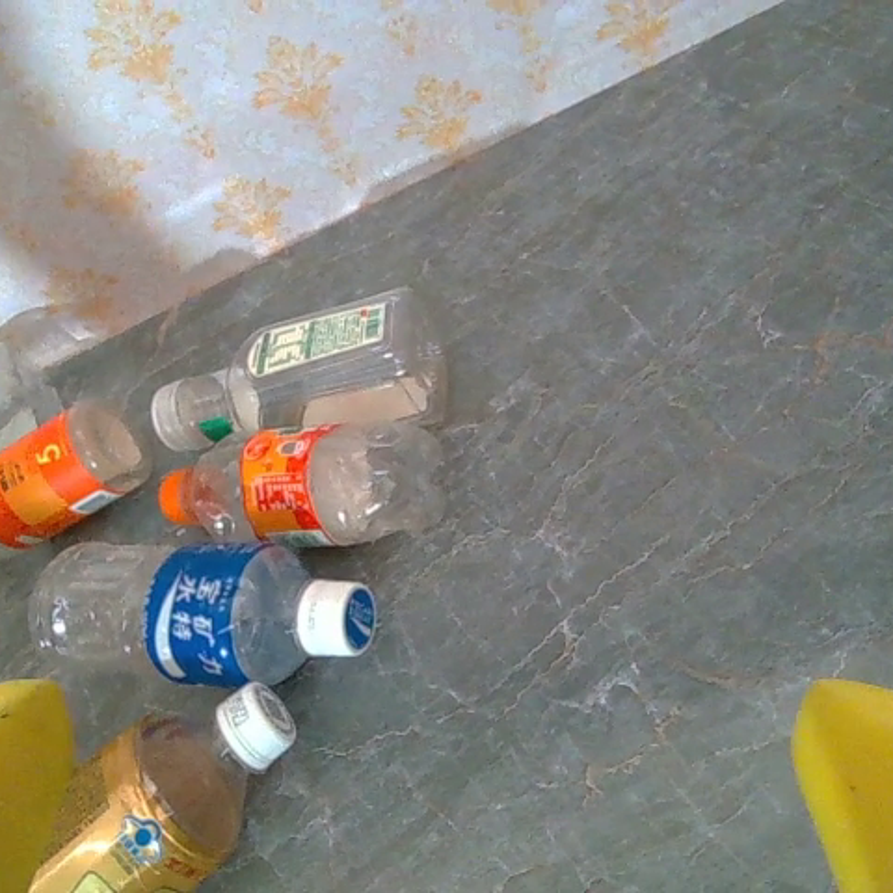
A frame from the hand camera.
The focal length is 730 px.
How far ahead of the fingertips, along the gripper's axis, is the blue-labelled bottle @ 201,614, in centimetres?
16.4 centimetres.
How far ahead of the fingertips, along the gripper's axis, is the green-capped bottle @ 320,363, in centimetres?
26.9 centimetres.
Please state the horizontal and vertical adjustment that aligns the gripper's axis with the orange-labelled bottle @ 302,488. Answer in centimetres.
Move the gripper 5.7 centimetres to the left and 8.8 centimetres down.
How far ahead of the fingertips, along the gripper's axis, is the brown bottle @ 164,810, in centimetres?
10.6 centimetres.
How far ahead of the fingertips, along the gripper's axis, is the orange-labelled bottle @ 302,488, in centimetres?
21.3 centimetres.
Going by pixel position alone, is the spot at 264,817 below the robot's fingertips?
Yes.
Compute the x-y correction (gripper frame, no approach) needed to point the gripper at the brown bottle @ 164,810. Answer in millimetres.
The sideways and vertical offset from the gripper's axis to the brown bottle @ 164,810 is 95 millimetres to the left and 160 millimetres down.
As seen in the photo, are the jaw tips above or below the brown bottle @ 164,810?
The jaw tips appear above the brown bottle @ 164,810 in the photo.
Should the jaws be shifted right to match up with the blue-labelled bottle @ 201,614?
no
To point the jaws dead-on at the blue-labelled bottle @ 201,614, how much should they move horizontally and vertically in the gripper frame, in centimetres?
In the gripper frame, pointing the fingers straight at the blue-labelled bottle @ 201,614 calls for a shift of 9.3 centimetres to the left and 11.9 centimetres down.
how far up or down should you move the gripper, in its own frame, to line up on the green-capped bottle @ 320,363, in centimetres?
The TCP, moving up or down in the gripper's own frame to center on the green-capped bottle @ 320,363, needs to go 5.0 centimetres down.
